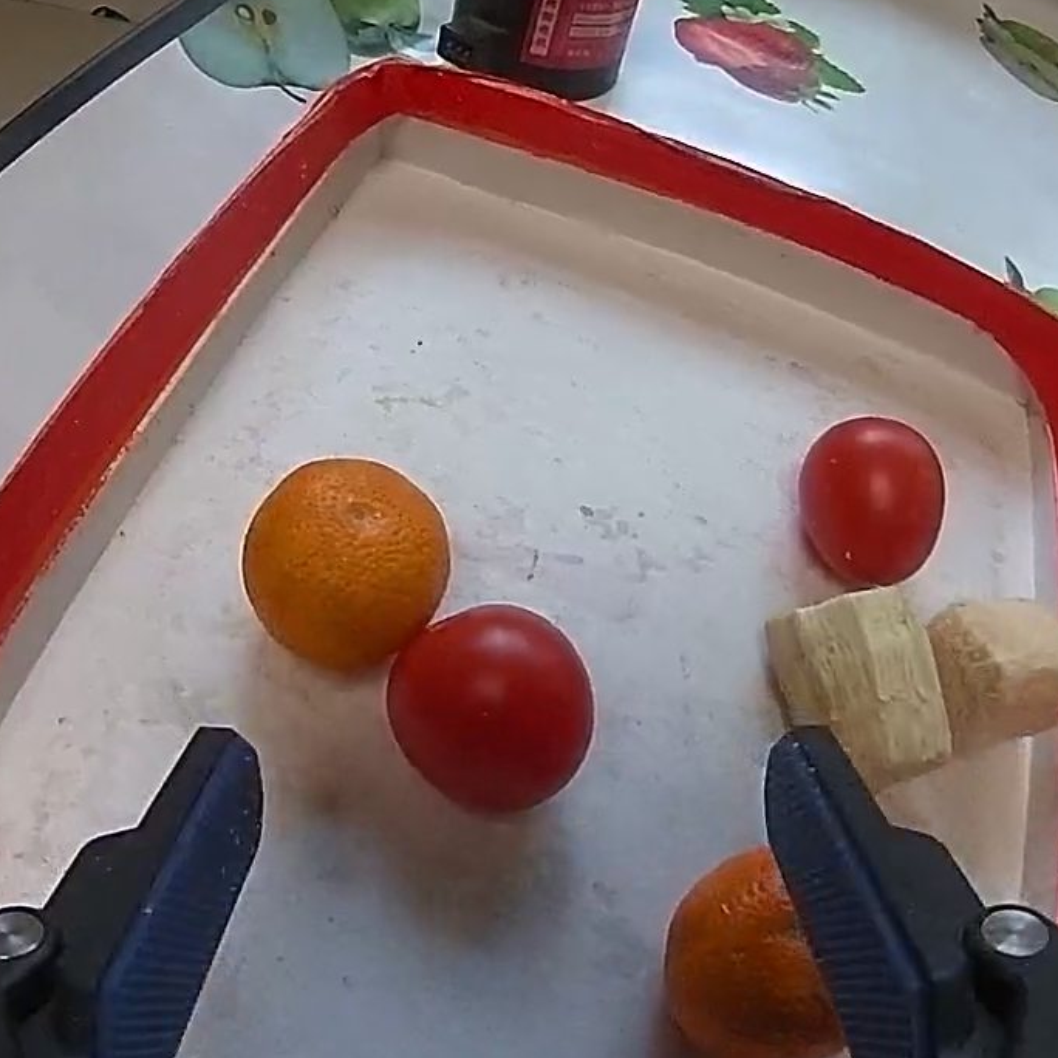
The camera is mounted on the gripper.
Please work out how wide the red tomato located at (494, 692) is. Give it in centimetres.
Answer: 3.0 cm
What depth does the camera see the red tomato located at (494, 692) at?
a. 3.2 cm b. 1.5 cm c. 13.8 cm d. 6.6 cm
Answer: c.
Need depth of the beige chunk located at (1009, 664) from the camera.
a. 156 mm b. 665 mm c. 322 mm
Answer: a.
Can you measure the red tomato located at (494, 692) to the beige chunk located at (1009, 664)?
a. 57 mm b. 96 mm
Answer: b.
